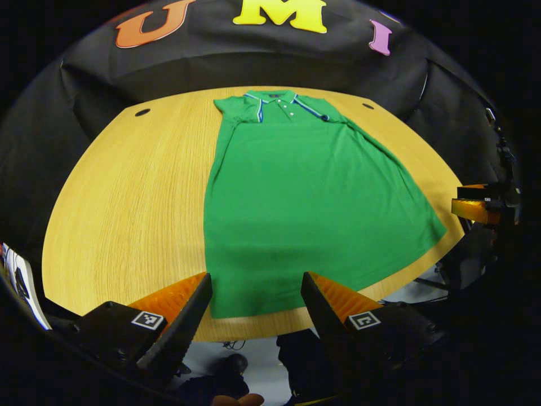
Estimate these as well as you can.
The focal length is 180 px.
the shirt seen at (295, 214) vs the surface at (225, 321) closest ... the surface at (225, 321)
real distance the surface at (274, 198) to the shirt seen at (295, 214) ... 3.5 cm
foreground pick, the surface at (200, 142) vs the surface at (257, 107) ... the surface at (200, 142)
